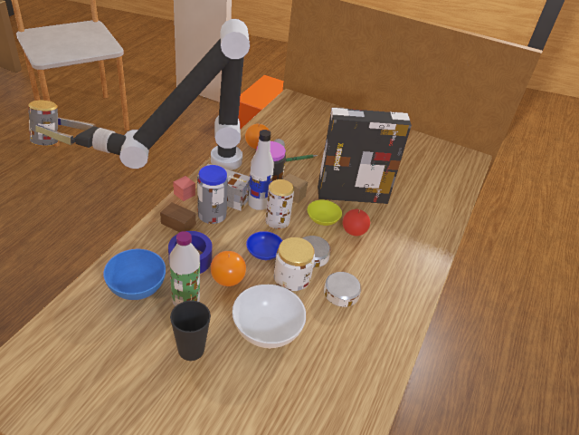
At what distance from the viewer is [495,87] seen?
5.517ft

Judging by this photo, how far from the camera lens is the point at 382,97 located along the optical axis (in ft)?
6.12

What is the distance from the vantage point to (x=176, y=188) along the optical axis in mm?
1475

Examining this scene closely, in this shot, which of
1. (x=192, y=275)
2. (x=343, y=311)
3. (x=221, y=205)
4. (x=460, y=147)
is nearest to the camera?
(x=192, y=275)

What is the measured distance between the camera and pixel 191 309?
1.10 metres

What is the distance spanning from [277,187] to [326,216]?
191mm

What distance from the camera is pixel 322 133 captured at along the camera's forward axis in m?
1.81

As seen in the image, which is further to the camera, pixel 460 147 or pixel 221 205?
pixel 460 147

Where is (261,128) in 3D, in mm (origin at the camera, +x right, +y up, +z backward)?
(-88, 274, -1662)

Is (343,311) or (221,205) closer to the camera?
(343,311)

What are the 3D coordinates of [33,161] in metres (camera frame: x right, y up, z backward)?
(-1.283, 0.280, -2.666)

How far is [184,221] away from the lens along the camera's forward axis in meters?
1.36

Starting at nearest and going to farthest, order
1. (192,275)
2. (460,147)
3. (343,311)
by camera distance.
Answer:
(192,275), (343,311), (460,147)

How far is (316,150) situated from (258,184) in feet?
1.20

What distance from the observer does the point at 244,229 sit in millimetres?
1425

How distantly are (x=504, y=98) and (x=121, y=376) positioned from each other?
53.24 inches

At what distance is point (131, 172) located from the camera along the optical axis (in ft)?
8.80

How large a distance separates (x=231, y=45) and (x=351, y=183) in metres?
0.49

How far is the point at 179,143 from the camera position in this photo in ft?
9.55

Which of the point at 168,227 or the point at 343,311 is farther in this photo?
the point at 168,227

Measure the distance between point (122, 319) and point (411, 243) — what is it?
2.493 feet

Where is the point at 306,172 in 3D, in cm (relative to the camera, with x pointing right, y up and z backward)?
(5.0, 13.5, -163.9)

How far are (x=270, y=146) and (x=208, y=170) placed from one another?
25.0 cm
